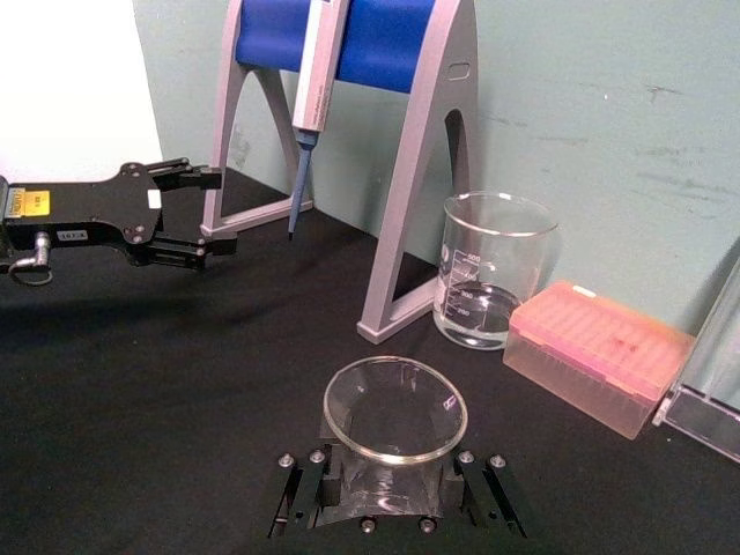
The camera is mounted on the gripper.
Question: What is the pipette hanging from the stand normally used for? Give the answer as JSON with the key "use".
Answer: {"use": "measuring and transferring small volumes of liquid"}

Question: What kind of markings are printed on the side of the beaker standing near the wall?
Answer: It has white graduation lines with numbers printed on its side.

Question: depth of the table seen at (257, 278) relative to the spot at pixel (638, 211), how much more
Answer: Around 13.1 centimetres.

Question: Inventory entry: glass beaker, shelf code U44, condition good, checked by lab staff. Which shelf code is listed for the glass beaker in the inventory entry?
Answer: The shelf code listed for the glass beaker is U44.

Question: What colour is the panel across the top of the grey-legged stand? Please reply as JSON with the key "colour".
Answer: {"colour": "blue"}

